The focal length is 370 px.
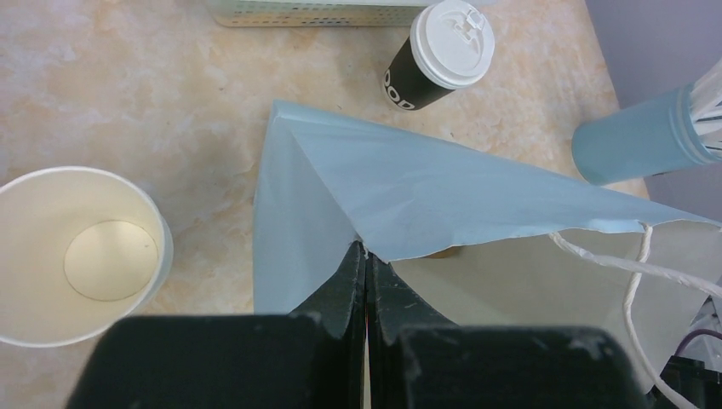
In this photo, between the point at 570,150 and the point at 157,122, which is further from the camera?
the point at 570,150

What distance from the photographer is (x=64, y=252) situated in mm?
262

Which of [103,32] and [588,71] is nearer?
[103,32]

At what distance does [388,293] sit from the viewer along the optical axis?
0.092 meters

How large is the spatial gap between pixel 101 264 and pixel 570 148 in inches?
24.32

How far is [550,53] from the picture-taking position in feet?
1.947

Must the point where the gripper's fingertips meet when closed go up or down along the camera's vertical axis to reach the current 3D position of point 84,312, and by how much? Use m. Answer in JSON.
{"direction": "down", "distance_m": 0.052}

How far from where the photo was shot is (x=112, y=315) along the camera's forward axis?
0.786ft

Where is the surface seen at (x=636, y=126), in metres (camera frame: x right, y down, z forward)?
(0.366, -0.106, 0.495)

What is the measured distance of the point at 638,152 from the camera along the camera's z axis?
1.633ft

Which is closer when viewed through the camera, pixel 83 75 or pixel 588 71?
pixel 83 75

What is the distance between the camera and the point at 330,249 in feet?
0.542

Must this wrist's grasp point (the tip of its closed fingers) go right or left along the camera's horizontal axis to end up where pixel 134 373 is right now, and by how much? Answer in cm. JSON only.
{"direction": "left", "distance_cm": 1.9}

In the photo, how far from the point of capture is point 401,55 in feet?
1.292

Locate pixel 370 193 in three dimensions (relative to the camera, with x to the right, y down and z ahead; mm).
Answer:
(2, -5, 168)

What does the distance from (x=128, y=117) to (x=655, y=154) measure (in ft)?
2.051

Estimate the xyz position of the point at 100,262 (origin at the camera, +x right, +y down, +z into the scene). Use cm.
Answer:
(-20.1, 4.4, 27.4)

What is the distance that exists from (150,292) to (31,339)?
0.052 metres

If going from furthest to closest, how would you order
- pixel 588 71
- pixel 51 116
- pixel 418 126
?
pixel 588 71, pixel 418 126, pixel 51 116

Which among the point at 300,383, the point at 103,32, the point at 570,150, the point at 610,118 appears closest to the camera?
the point at 300,383

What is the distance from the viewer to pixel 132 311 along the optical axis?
196 mm

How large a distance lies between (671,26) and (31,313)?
881 millimetres

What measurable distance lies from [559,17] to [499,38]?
15.8cm

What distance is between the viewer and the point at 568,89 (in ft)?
1.958

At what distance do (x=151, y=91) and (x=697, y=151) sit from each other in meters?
0.627

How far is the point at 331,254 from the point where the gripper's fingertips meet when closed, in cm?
2.1

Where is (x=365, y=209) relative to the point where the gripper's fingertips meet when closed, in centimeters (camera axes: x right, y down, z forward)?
(-0.1, -1.7, 0.6)
